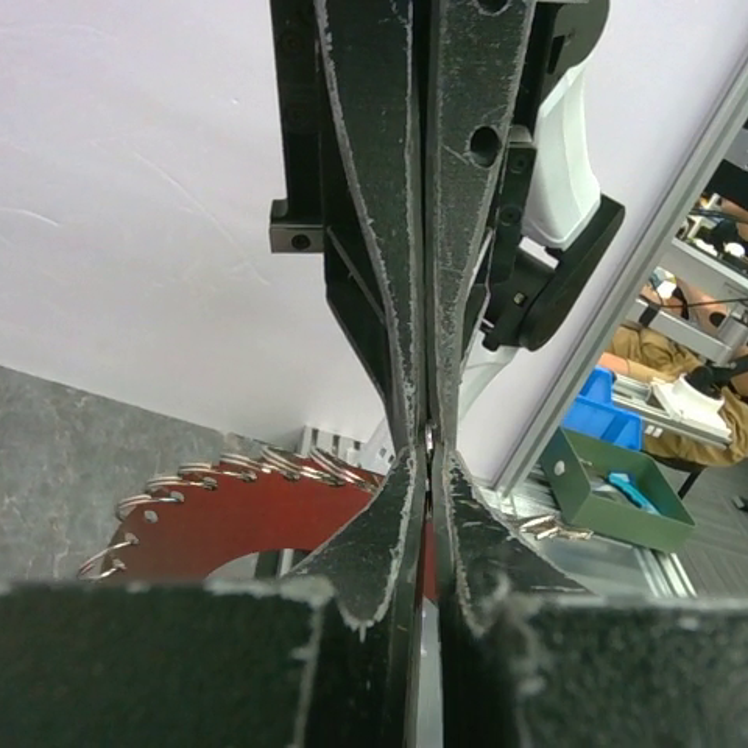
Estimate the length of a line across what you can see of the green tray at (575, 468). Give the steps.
Physical size: about 23.8 cm
Opposite edges: (544, 469), (690, 514)
Size in the image = sqrt((690 - 544)^2 + (514 - 469)^2) = 153 px
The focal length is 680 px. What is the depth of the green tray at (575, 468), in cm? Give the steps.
Depth = focal length * physical size / size in the image = 680 * 23.8 / 153 = 105.8 cm
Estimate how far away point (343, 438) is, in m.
0.917
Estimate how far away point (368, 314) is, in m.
0.199
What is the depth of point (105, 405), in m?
0.784
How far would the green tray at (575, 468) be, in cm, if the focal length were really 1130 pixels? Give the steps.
Depth = focal length * physical size / size in the image = 1130 * 23.8 / 153 = 175.8 cm
